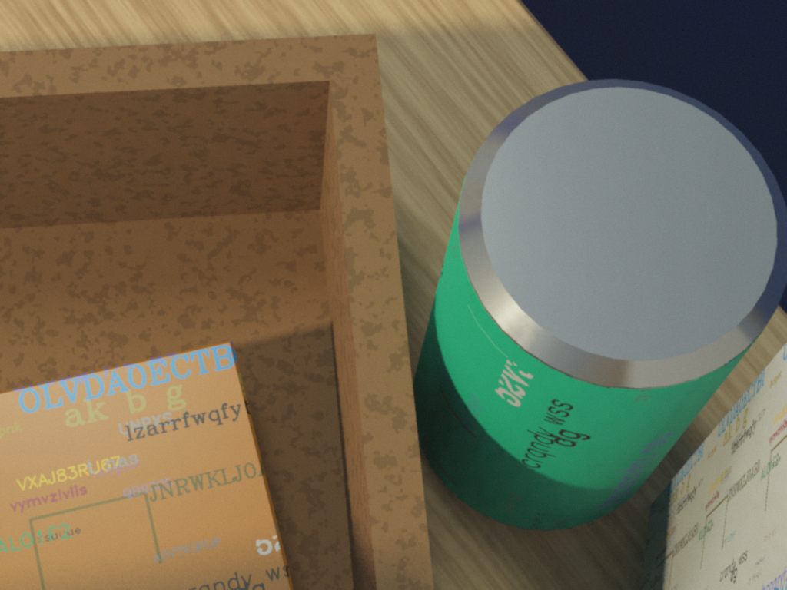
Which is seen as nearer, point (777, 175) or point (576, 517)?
point (576, 517)

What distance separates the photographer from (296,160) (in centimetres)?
42.8

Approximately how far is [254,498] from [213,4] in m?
0.156

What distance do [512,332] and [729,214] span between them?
4.9 cm

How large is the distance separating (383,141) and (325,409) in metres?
0.083

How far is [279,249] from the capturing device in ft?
1.485

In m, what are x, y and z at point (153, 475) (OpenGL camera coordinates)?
(-0.056, -0.042, -0.397)

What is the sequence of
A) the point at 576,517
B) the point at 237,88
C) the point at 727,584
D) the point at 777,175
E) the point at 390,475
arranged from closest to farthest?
the point at 727,584 → the point at 390,475 → the point at 237,88 → the point at 576,517 → the point at 777,175

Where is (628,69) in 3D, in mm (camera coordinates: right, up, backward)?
(158, 152, -1151)

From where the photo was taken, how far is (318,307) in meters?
0.447

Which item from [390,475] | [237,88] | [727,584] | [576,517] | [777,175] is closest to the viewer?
[727,584]

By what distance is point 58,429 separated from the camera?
39.9cm

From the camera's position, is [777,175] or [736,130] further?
[777,175]

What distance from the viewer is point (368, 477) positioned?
357 mm

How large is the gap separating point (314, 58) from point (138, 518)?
113mm

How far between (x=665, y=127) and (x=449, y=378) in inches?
2.99

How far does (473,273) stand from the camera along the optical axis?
32.8 centimetres

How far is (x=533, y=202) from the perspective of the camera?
33.1cm

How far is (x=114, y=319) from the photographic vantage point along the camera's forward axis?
442 mm

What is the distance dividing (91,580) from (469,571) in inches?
3.80

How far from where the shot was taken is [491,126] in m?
0.474

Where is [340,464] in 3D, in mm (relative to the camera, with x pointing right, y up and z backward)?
(-13, -43, -432)
